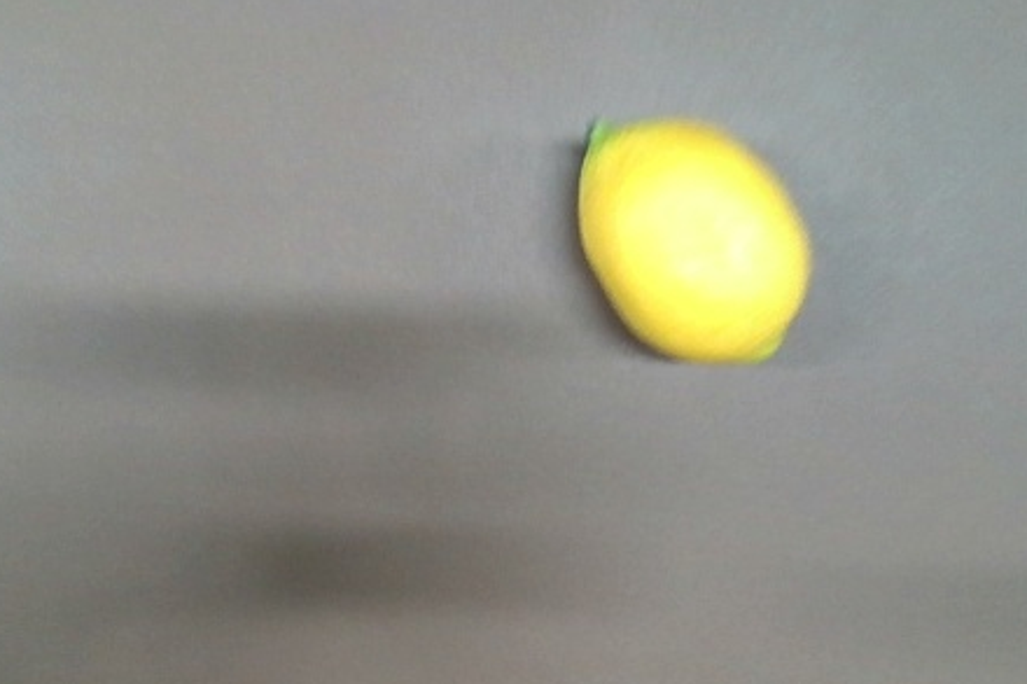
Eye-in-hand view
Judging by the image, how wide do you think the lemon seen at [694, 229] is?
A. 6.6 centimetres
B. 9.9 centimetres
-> A
